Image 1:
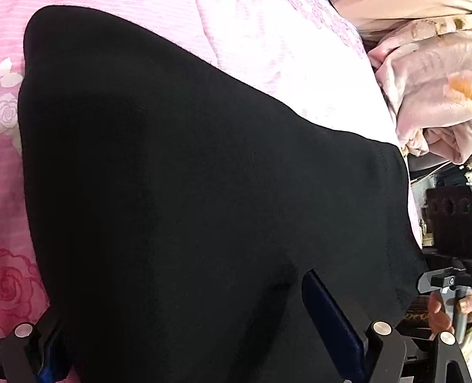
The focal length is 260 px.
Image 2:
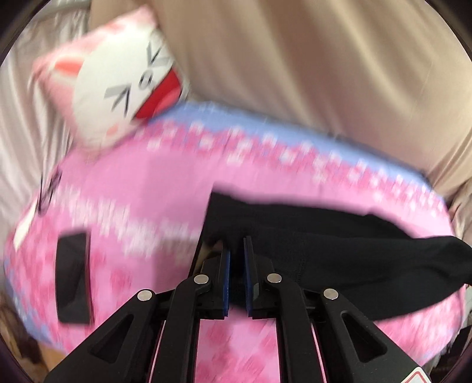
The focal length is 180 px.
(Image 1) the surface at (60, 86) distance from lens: 8.8 centimetres
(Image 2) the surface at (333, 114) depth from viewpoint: 41.0 centimetres
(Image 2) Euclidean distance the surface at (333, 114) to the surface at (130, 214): 51.9 centimetres
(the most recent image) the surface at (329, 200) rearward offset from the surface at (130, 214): 7.4 centimetres
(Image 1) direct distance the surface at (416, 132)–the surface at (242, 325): 76.3 centimetres
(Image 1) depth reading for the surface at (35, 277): 8.6 centimetres
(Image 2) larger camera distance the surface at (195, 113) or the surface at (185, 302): The surface at (195, 113)
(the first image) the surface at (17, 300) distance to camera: 7.8 centimetres
